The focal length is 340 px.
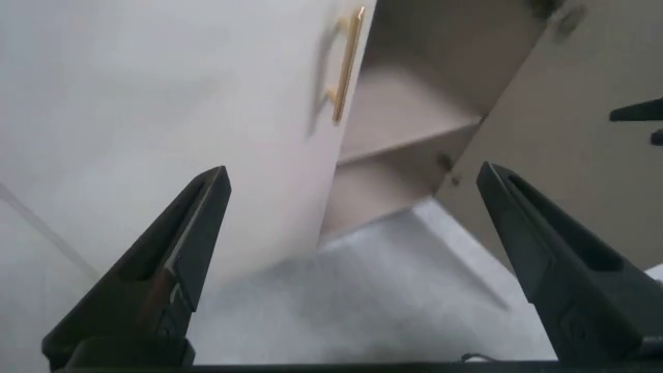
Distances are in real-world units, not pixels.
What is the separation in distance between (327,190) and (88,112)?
397mm

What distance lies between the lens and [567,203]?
65.3 cm

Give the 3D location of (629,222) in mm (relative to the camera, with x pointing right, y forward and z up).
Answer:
(521, 578, -54)

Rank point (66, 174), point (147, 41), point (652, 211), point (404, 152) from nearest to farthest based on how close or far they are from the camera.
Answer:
point (147, 41), point (66, 174), point (652, 211), point (404, 152)

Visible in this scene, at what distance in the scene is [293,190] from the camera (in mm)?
554

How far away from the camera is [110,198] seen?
1.204ft

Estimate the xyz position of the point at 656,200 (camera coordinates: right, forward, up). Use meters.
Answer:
(0.525, 0.534, -0.015)

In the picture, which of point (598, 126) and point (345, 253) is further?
point (345, 253)

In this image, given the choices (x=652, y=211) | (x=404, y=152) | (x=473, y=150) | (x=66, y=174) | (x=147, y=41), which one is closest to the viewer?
(x=147, y=41)

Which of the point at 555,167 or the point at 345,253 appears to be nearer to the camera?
the point at 555,167

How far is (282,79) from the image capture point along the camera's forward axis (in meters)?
0.345

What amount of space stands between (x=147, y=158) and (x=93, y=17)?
0.497ft

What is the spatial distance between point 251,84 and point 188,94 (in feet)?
0.197

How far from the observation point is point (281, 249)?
0.733 m

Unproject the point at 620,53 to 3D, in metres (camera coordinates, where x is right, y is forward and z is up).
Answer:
(0.437, 0.501, 0.207)

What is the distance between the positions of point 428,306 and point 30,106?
0.885 metres

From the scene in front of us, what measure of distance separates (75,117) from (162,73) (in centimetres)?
7.8

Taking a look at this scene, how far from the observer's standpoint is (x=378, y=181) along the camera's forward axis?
3.100ft

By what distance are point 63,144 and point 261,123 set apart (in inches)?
7.22

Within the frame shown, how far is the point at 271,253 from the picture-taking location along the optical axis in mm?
725

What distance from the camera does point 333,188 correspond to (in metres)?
0.902

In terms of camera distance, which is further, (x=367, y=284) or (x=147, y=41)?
(x=367, y=284)

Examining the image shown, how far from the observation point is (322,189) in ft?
1.972
